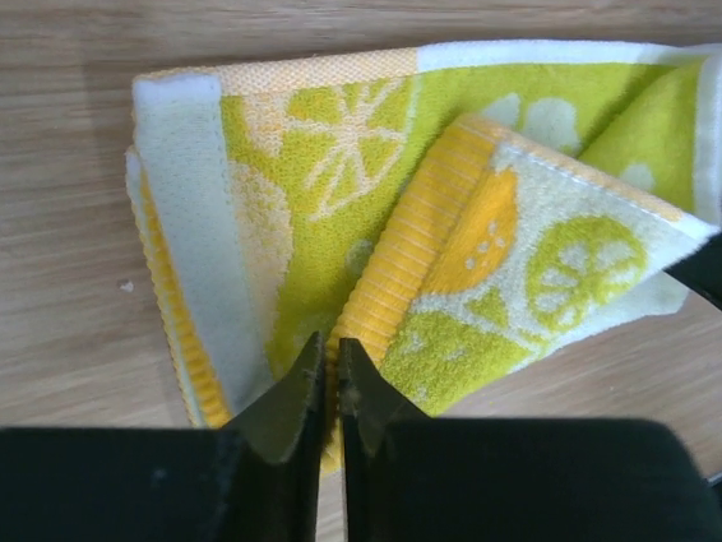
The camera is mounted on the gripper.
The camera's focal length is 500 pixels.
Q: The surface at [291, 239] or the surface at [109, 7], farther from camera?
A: surface at [291, 239]
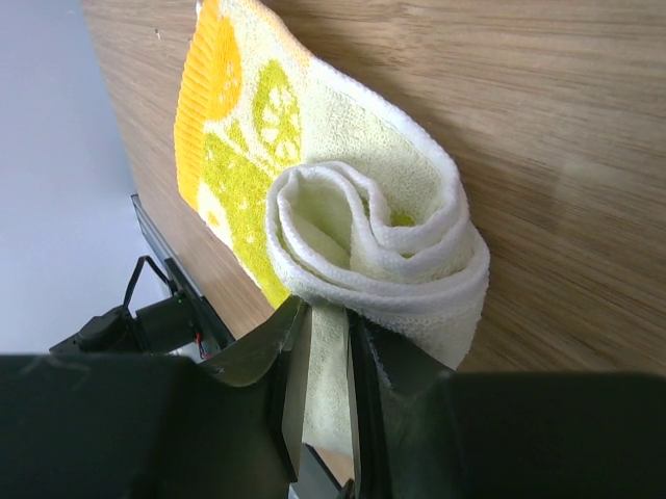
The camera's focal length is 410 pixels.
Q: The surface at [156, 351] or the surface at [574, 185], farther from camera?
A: surface at [156, 351]
